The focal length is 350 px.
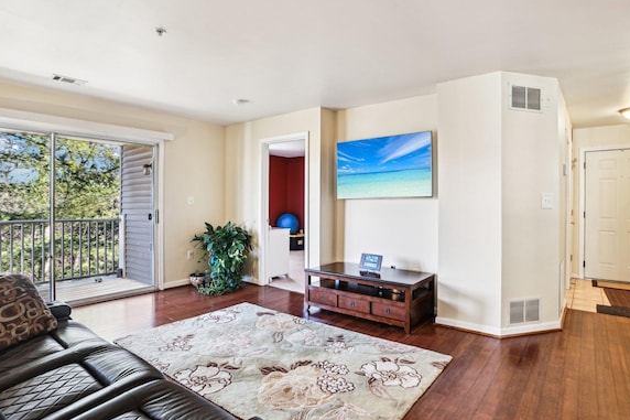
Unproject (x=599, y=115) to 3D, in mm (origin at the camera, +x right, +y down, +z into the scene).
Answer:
(3663, -1217, 4377)

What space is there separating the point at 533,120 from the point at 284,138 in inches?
115

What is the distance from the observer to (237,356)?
2675 millimetres

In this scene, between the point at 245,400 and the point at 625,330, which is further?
the point at 625,330

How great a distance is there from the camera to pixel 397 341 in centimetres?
296

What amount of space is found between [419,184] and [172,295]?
3.39 meters

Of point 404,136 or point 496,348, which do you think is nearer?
point 496,348

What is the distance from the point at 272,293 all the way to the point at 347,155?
2.05m

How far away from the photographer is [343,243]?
14.7 feet

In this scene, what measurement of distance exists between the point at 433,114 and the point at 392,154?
1.98 ft

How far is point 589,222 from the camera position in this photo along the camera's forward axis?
16.9ft

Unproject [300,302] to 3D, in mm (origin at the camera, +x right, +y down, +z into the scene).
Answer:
(-178, 1125, 4213)

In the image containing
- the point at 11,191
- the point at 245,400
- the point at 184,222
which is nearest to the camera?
the point at 245,400

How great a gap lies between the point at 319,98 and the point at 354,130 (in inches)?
25.2

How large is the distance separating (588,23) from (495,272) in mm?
1993

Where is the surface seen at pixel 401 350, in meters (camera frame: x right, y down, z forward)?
(0.69, 1.12, 2.75)

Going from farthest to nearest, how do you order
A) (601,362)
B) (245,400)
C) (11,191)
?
(11,191), (601,362), (245,400)

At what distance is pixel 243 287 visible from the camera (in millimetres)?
5010

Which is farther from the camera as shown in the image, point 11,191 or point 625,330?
point 11,191

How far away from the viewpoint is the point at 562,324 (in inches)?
131

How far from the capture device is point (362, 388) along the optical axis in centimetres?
217

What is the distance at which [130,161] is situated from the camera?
5.12 metres

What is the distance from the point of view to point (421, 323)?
340 cm
